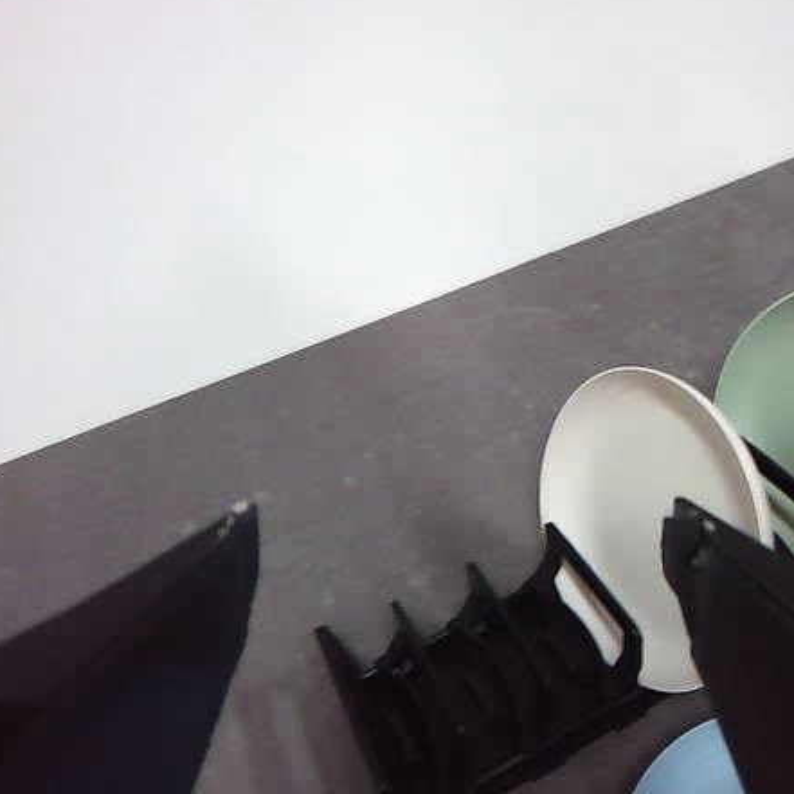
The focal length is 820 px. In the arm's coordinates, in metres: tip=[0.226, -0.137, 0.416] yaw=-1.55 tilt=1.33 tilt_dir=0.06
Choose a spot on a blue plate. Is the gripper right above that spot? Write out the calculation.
Blue plate: at (695, 766)
Spot straight below the gripper: below the picture
Error right in the picture ~ 0.082 m
Error up in the picture ~ 0.172 m
Picture right, in the arm's axes = (cos(yaw), sin(yaw)) = (cos(-1.55), sin(-1.55)) = (0.021, -1.000)
Picture up, in the arm's axes = (-sin(yaw), cos(yaw)) = (1.000, 0.021)
Move = error right * picture right + error up * picture up = 0.082 * (0.021, -1.000) + 0.172 * (1.000, 0.021) = (0.174, -0.078) m
Goal = tip + move = (0.226, -0.137) + (0.174, -0.078) = (0.400, -0.215) m
Length of the move = sqrt(0.174**2 + (-0.078)**2) = 0.191 m
Lined up (within 0.02 m)? 0.191 >= 0.02, so no
